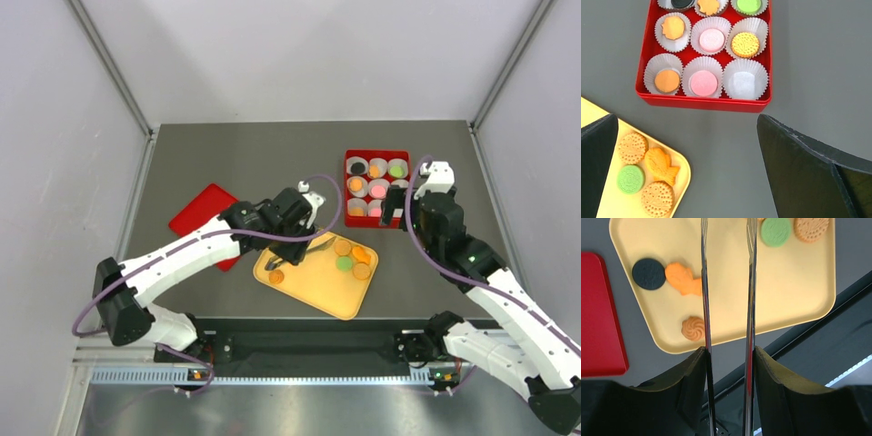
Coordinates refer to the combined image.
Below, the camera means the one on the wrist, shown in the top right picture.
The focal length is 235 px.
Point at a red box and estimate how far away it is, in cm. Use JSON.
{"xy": [708, 98], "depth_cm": 34.1}
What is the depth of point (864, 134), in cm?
35.0
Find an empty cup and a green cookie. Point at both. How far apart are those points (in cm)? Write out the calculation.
Empty cup: pixel (744, 78), depth ≈ 39.3 cm
Green cookie: pixel (630, 179), depth ≈ 36.0 cm
Offset in the image plane ≈ 24.2 cm
Depth offset = 39.3 − 36.0 = 3.3 cm
Total distance = √(offset in the image plane² + depth offset²) = √(24.2² + 3.3²) = 24.4 cm
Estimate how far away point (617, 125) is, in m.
0.151
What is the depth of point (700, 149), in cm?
37.1
